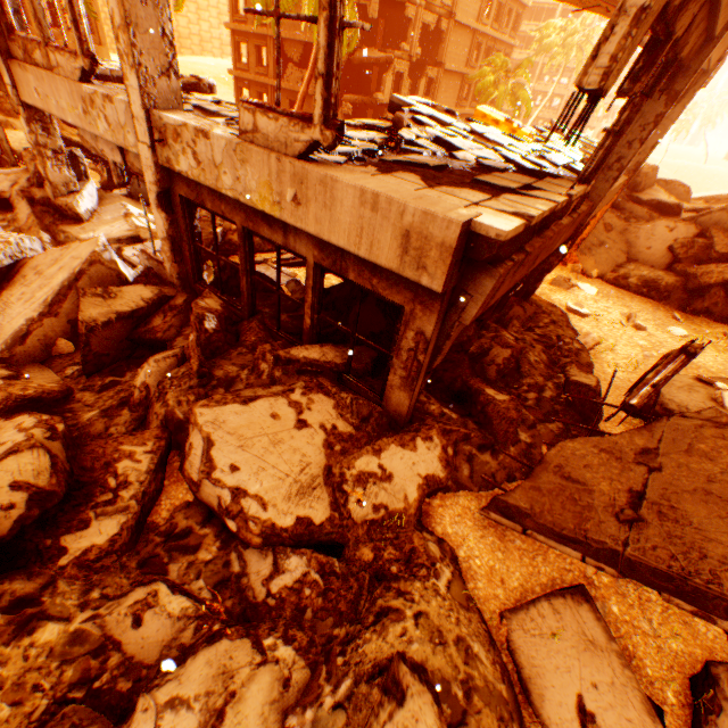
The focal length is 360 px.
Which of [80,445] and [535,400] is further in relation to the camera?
[535,400]

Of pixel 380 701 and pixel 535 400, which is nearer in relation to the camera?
pixel 380 701

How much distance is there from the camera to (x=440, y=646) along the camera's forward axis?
2.88 m

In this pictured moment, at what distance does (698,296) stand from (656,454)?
375 inches

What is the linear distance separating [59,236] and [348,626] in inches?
399

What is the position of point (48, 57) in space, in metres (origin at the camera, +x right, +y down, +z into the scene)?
(-5.44, -5.28, 6.27)

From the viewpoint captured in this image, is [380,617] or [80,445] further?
[80,445]

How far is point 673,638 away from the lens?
3.69 meters

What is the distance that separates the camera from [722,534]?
312cm

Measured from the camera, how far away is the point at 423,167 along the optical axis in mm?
4922

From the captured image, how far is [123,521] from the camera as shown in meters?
3.62

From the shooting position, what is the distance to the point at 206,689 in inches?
103

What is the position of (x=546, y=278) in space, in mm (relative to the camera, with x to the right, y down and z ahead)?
(5396, -2538, 10758)

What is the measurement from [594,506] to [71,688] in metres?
4.63

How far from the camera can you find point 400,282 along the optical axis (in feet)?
12.6

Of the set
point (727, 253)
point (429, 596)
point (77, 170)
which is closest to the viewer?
point (429, 596)

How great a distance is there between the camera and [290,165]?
3904mm

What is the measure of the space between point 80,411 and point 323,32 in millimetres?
5278

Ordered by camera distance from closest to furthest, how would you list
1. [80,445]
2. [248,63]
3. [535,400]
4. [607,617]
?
[607,617], [80,445], [535,400], [248,63]

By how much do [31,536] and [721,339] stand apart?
44.6 ft

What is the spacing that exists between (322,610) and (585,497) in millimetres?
2797

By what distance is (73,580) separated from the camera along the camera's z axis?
315cm

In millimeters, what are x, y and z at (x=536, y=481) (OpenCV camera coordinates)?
(1884, 1287, 3979)
